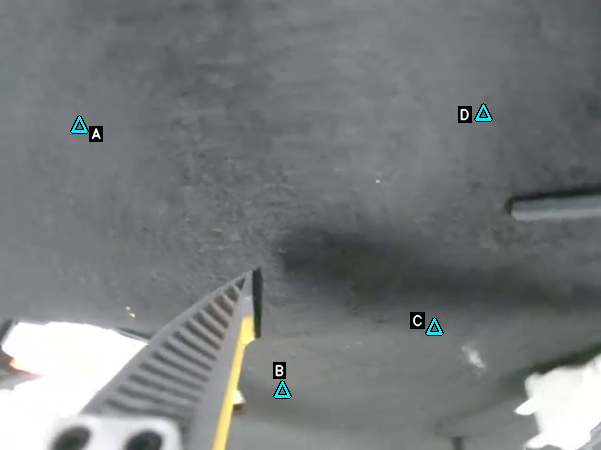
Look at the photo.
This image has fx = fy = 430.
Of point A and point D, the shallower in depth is point D.
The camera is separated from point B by 8.5 in.
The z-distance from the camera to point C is 5.6 in.
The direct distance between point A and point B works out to 6.4 in.
